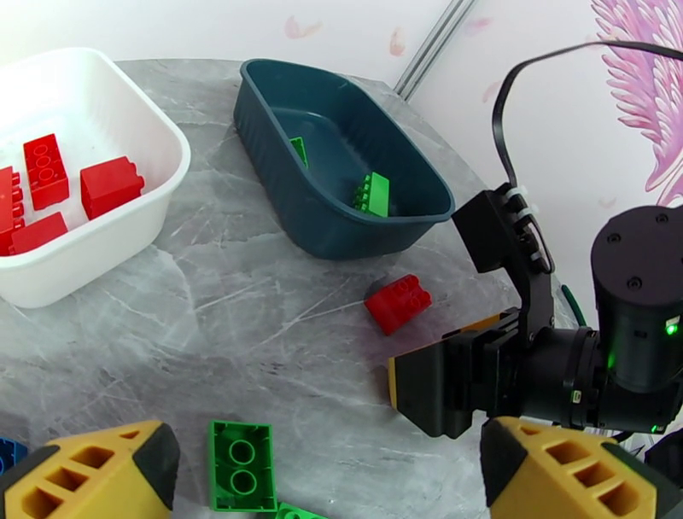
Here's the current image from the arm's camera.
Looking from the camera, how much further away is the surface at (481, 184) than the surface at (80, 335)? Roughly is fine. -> about 0.40 meters
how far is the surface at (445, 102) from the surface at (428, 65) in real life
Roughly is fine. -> about 0.09 meters
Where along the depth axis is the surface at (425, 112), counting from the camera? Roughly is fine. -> about 0.68 meters
